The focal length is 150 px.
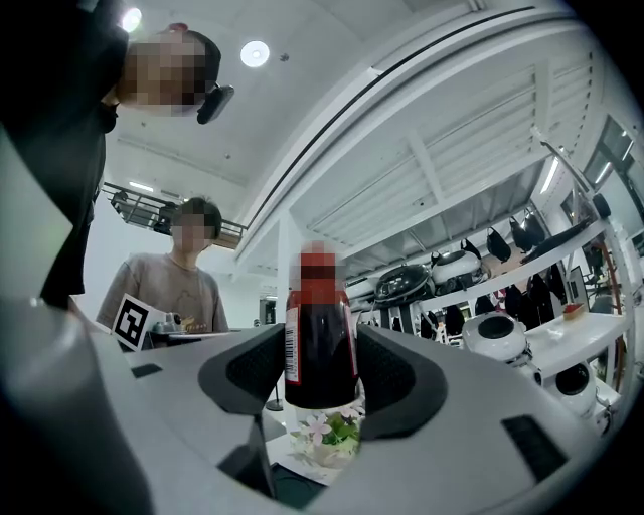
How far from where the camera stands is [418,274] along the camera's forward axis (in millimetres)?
716

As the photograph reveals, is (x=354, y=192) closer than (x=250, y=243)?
Yes

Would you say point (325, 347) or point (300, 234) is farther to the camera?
point (300, 234)

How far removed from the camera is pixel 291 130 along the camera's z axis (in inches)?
114.44

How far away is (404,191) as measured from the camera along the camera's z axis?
1844 millimetres

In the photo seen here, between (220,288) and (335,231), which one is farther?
(220,288)

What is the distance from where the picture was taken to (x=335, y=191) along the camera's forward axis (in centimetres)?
174.5

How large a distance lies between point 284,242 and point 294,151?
2840 millimetres

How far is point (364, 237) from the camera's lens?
9.555ft

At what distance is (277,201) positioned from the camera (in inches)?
73.80

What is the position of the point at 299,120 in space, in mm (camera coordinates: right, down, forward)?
(-526, -2966, 2694)

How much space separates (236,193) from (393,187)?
4.965 meters

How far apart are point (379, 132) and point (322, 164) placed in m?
0.596

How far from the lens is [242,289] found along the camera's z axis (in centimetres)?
425.7

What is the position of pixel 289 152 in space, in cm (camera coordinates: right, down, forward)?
(-81.0, -244.6, 320.0)

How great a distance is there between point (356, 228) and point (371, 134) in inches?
67.79

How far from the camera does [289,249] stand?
1.468 m

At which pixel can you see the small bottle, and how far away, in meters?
(320, 337), 0.093 meters
